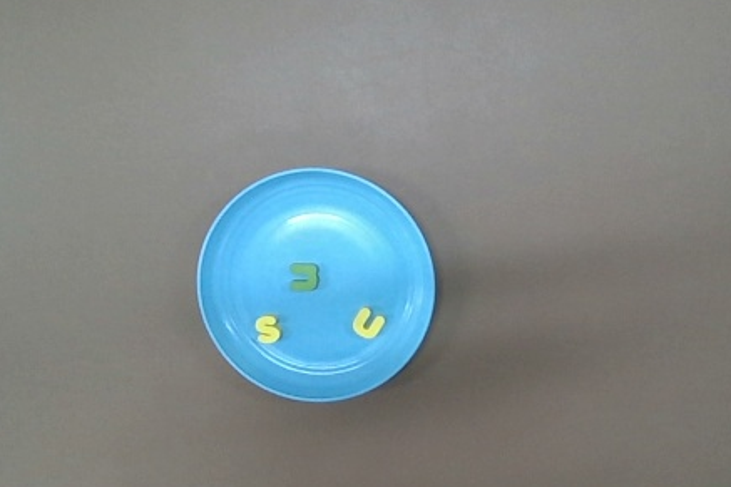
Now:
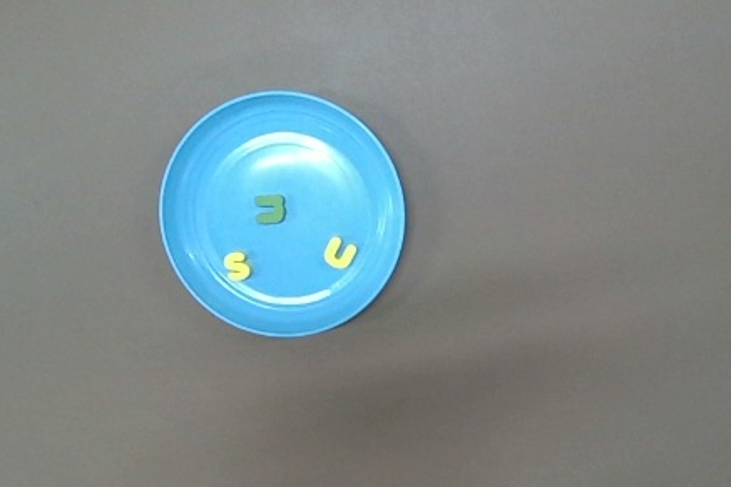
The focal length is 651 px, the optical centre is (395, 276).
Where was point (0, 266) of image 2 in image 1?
[37, 314]
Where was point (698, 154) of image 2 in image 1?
[719, 250]
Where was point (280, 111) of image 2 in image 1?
[320, 185]
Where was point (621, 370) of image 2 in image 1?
[631, 450]
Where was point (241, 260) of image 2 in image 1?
[272, 323]
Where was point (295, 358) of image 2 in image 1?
[317, 419]
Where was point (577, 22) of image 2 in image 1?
[612, 118]
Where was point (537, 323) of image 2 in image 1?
[554, 401]
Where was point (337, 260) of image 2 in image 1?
[365, 329]
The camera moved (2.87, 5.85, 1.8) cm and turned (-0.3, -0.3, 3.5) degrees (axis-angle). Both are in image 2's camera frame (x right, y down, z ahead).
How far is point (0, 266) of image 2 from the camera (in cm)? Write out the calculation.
Same point in image 1: (37, 314)
Lens distortion: small
Corrected for the turn = (37, 314) rotated by (0.3, 0.3, -3.5) degrees = (44, 332)
Shift in y = 332 - 266 = 66 px
Pixels from centre = 332 - 276 = 56 px
Depth = (focal length * move down - pixels from centre * move ahead) / shift = (651 * 5.85 - 56 * 1.8) / 66 = (3808.35 - 100.8) / 66 = 3707.55 / 66 = 56.2 cm
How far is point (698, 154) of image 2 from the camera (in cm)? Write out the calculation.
Same point in image 1: (719, 250)
Lens distortion: small
Corrected for the turn = (719, 250) rotated by (0.3, 0.3, -3.5) degrees = (721, 227)
Shift in y = 227 - 154 = 73 px
Pixels from centre = 227 - 276 = -49 px
Depth = (focal length * move down - pixels from centre * move ahead) / shift = (651 * 5.85 - (-49) * 1.8) / 73 = (3808.35 - (-88.2)) / 73 = 3896.55 / 73 = 53.4 cm
